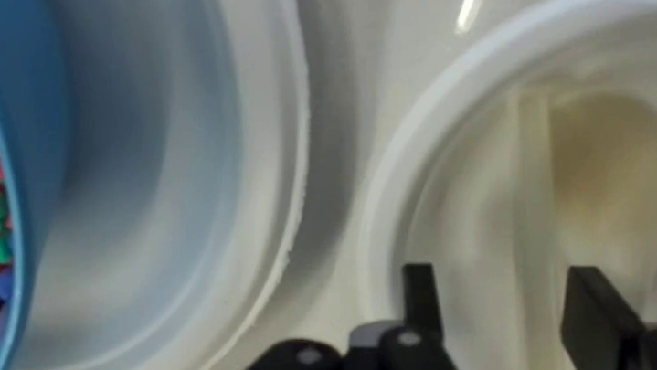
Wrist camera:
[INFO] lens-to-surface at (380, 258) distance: 171 millimeters.
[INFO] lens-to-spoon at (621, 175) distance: 157 millimeters.
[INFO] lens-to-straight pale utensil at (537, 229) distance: 166 millimeters.
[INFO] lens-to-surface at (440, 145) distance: 156 millimeters.
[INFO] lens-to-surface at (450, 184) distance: 165 millimeters.
